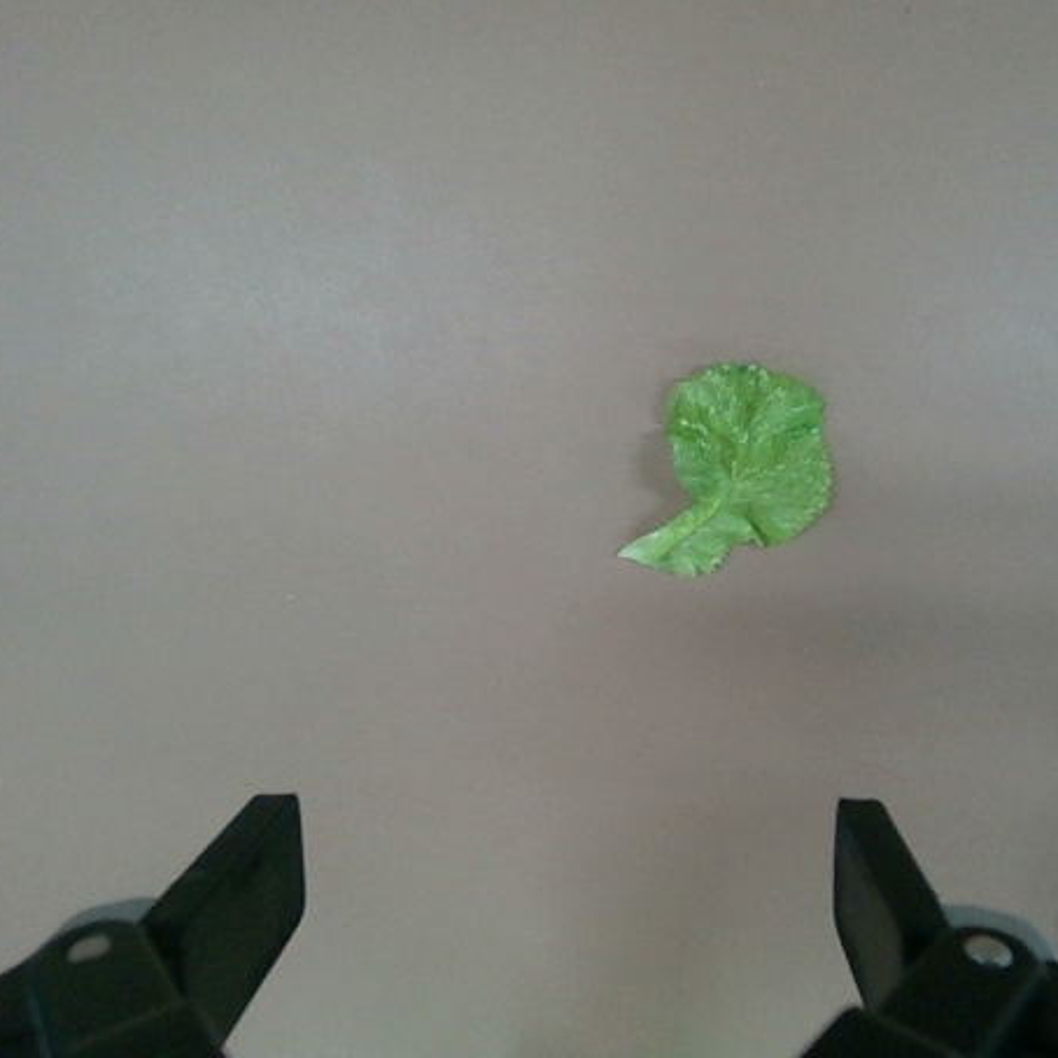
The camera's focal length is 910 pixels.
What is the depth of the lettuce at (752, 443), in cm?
62.9
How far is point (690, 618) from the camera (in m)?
0.646
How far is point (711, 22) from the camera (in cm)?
58.8
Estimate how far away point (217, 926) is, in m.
0.120
